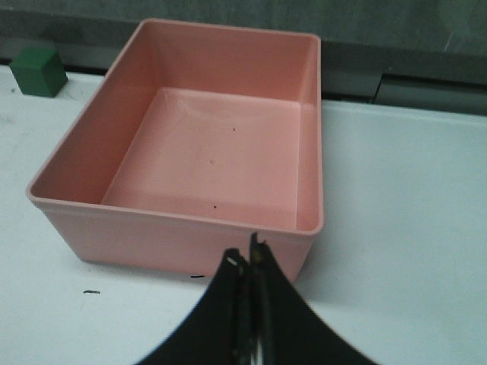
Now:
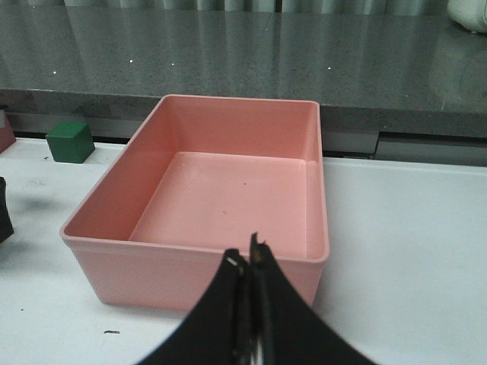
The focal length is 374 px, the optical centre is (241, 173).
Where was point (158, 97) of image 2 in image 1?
[136, 22]
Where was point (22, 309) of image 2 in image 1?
out of view
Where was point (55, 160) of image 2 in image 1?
[22, 92]
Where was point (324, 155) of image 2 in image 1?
[322, 98]
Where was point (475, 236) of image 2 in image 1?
[472, 194]
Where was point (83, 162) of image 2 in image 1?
[54, 96]
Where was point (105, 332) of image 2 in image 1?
[85, 292]
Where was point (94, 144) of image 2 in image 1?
[67, 74]
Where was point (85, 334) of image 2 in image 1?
[64, 294]
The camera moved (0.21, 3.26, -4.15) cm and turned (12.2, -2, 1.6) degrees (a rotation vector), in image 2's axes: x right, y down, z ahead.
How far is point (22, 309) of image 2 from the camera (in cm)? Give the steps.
Same point in image 1: out of view, so can't triangulate
Estimated depth ≈ 38.9 cm
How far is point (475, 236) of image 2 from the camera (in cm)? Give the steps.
Same point in image 1: (472, 194)
Lens distortion: small
Corrected for the turn = (472, 194) rotated by (-12.2, 2, -1.6) degrees = (501, 270)
Shift in y = 270 − 236 = 34 px
Pixels from centre = 270 − 173 = 97 px
Depth = (focal length × move down − pixels from centre × move ahead) ÷ shift = (374 × 3.26 − 97 × (-4.15)) ÷ 34 = (1219.24 − (-402.55)) ÷ 34 = 1621.79 ÷ 34 = 47.7 cm
